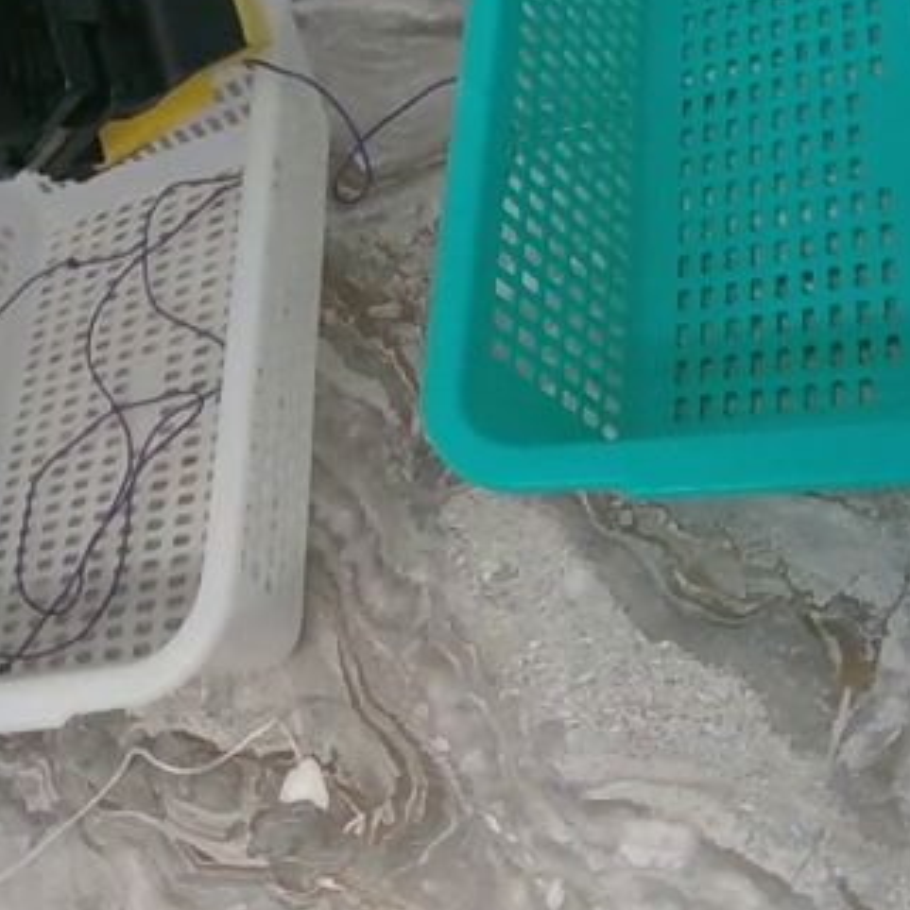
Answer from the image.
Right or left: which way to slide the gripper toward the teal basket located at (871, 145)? right
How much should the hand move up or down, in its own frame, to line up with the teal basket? up by 0.4 cm
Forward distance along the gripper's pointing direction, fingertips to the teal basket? 34.4 cm
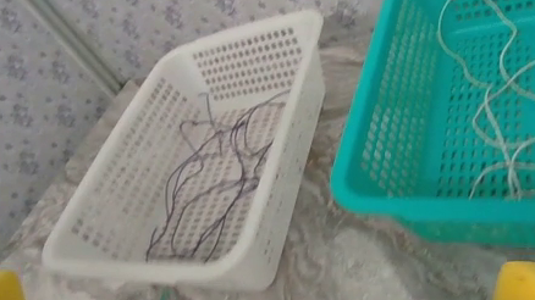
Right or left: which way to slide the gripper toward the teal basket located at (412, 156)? right
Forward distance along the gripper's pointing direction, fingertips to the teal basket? 31.3 cm
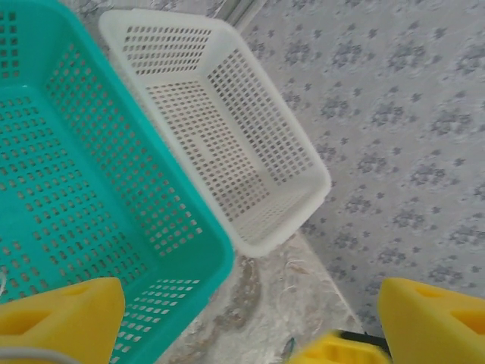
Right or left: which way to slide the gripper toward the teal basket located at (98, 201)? left
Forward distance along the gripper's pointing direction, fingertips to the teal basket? 23.8 cm
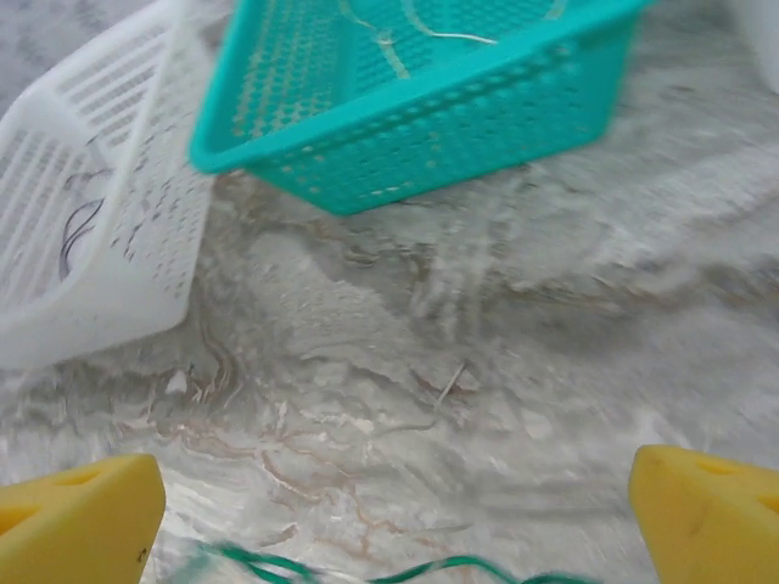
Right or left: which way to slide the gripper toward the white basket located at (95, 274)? left
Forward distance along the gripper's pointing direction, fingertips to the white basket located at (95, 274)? 18.4 cm
